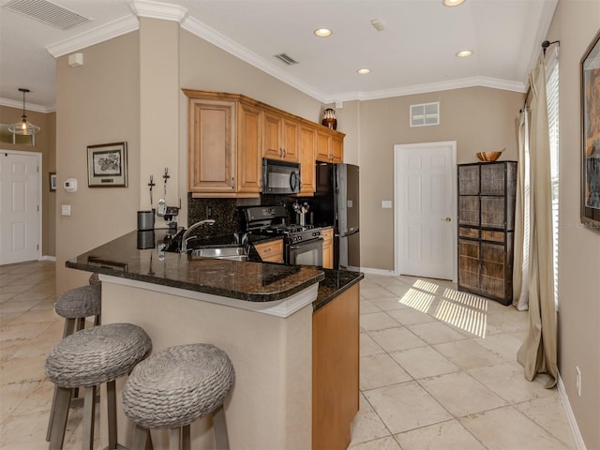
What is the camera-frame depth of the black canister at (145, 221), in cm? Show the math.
Opposite edges: (145, 210), (145, 230)
Real size across the line of sight ~ 18.1 cm
Size in the image = 230 - 210 = 20 px
Focal length ~ 360 px
Depth = focal length * real size / size in the image = 360 * 18.1 / 20 = 325.8 cm
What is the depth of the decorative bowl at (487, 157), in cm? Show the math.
Opposite edges: (476, 155), (502, 153)
Real size across the line of sight ~ 32.3 cm
Size in the image = sqrt((502 - 476)**2 + (155 - 153)**2) = 26 px
Depth = focal length * real size / size in the image = 360 * 32.3 / 26 = 447.2 cm
